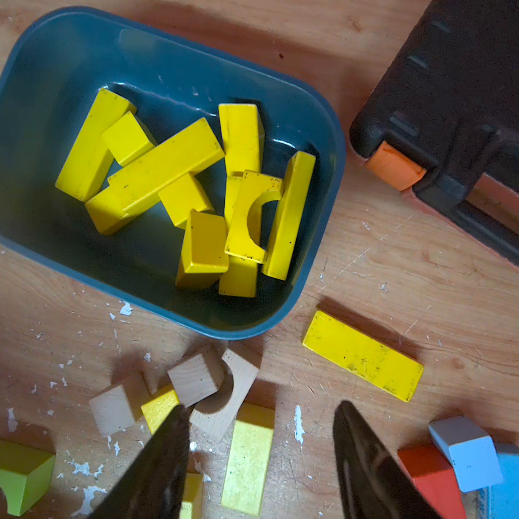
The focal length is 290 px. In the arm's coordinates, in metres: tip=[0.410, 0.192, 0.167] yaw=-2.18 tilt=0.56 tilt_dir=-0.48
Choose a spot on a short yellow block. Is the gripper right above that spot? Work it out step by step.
Short yellow block: at (343, 344)
Spot straight below the gripper: (280, 335)
Error right in the image ≈ 0.049 m
Error up in the image ≈ -0.004 m
Image right, in the arm's axes = (cos(yaw), sin(yaw)) = (cos(-2.18), sin(-2.18)) = (-0.572, -0.820)
Image up, in the arm's axes = (-sin(yaw), cos(yaw)) = (0.820, -0.572)
Move = error right * image right + error up * image up = 0.049 * (-0.572, -0.820) + (-0.004) * (0.820, -0.572) = (-0.031, -0.038) m
Goal = tip + move = (0.410, 0.192) + (-0.031, -0.038) = (0.379, 0.154) m
Length of the move = sqrt((-0.031)^2 + (-0.038)^2) = 0.049 m
Lined up (within 0.02 m)? 0.049 >= 0.02, so no
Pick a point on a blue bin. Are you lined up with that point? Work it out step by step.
Blue bin: at (81, 51)
Spot straight below the gripper: (280, 335)
Error right in the image ≈ -0.158 m
Error up in the image ≈ 0.213 m
Image right, in the arm's axes = (cos(yaw), sin(yaw)) = (cos(-2.18), sin(-2.18)) = (-0.572, -0.820)
Image up, in the arm's axes = (-sin(yaw), cos(yaw)) = (0.820, -0.572)
Move = error right * image right + error up * image up = -0.158 * (-0.572, -0.820) + 0.213 * (0.820, -0.572) = (0.265, 0.008) m
Goal = tip + move = (0.410, 0.192) + (0.265, 0.008) = (0.675, 0.200) m
Length of the move = sqrt(0.265^2 + 0.008^2) = 0.265 m
Lined up (within 0.02 m)? 0.265 >= 0.02, so no
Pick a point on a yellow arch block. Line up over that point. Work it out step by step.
Yellow arch block: at (14, 466)
Spot straight below the gripper: (280, 335)
Error right in the image ≈ -0.212 m
Error up in the image ≈ -0.096 m
Image right, in the arm's axes = (cos(yaw), sin(yaw)) = (cos(-2.18), sin(-2.18)) = (-0.572, -0.820)
Image up, in the arm's axes = (-sin(yaw), cos(yaw)) = (0.820, -0.572)
Move = error right * image right + error up * image up = -0.212 * (-0.572, -0.820) + (-0.096) * (0.820, -0.572) = (0.043, 0.229) m
Goal = tip + move = (0.410, 0.192) + (0.043, 0.229) = (0.453, 0.421) m
Length of the move = sqrt(0.043^2 + 0.229^2) = 0.233 m
Already lined up (within 0.02 m)? 0.233 >= 0.02, so no
